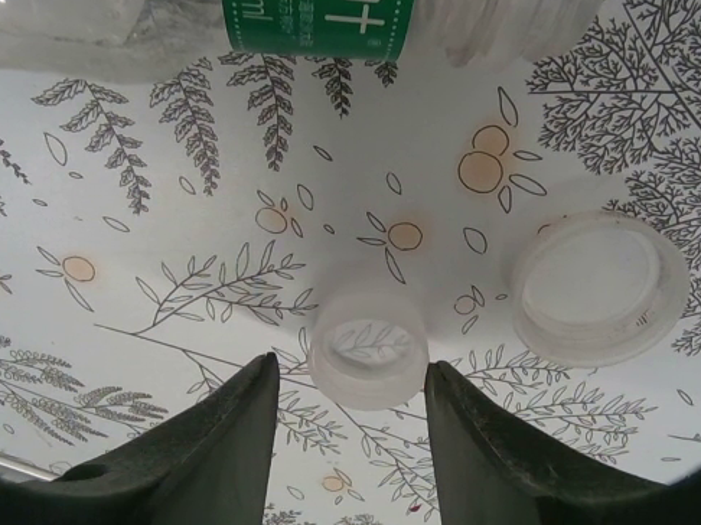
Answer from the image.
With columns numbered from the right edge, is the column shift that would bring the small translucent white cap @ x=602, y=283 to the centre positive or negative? positive
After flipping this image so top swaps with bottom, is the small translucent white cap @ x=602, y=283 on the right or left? right
